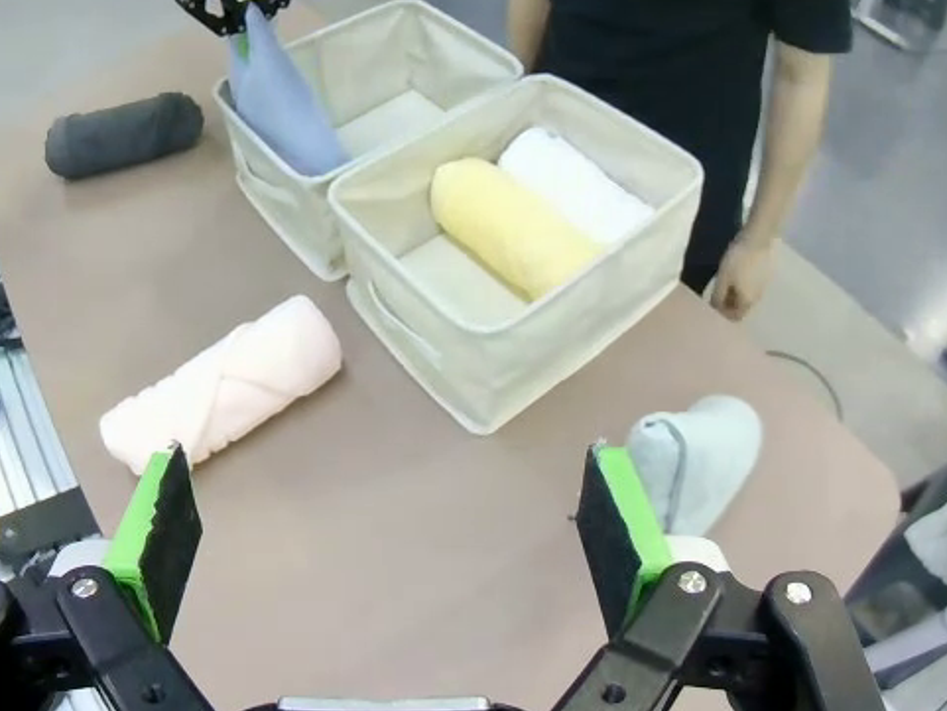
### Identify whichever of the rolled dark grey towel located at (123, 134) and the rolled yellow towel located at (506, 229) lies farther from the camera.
rolled dark grey towel

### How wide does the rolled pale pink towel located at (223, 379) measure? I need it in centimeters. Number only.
7.8

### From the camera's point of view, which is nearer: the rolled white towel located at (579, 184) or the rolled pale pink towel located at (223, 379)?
rolled pale pink towel

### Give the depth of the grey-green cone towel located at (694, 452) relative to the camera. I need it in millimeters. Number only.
389

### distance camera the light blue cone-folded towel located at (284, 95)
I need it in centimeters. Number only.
71.0

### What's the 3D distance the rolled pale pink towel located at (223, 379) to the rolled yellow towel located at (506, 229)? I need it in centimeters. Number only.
29.3

